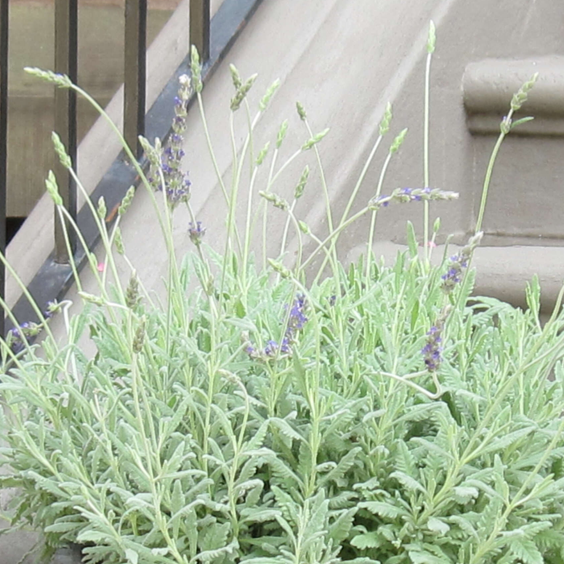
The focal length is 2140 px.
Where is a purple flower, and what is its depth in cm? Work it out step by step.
Position in the image: (175, 148)
Edges: (171, 207), (183, 74)
Size in pixels = sqrt((183 - 171)^2 + (207 - 74)^2) = 134 px
True size: about 11.8 cm
Depth = focal length * true size / size in pixels = 2140 * 11.8 / 134 = 188.4 cm
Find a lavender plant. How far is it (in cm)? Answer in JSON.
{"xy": [331, 400], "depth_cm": 186.7}
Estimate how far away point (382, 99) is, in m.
2.594
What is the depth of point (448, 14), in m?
2.719
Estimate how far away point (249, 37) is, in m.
2.600
